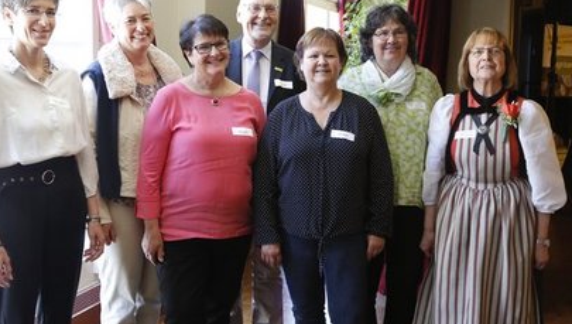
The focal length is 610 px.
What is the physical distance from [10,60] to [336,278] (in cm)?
120

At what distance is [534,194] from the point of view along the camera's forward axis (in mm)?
2104

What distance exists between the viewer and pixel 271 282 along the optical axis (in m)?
2.55

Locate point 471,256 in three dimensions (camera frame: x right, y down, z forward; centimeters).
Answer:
(65, 33, 214)

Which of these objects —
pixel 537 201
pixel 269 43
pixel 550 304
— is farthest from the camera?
pixel 550 304

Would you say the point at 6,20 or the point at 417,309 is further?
the point at 417,309

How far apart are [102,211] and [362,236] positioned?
2.89 feet

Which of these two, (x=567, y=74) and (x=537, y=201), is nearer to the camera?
(x=537, y=201)

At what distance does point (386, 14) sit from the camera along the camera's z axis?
2288 mm

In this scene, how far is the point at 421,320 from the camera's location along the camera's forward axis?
2.33 metres

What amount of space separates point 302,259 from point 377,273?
0.38 m

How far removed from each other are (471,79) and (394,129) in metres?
0.33

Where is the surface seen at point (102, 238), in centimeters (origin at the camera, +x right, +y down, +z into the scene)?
(-61, 25, 205)

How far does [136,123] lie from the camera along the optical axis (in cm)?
211

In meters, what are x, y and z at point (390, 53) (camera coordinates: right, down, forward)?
(0.40, -0.41, 2.28)

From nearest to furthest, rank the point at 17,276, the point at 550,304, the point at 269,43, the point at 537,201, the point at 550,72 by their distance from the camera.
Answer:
the point at 17,276
the point at 537,201
the point at 269,43
the point at 550,304
the point at 550,72

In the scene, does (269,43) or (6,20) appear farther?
(269,43)

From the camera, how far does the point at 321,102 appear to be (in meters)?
2.03

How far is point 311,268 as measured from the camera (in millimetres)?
2042

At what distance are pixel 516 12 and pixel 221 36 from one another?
6526 millimetres

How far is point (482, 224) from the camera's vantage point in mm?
2114

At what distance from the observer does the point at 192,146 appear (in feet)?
6.49

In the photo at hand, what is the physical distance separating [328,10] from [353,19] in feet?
8.59
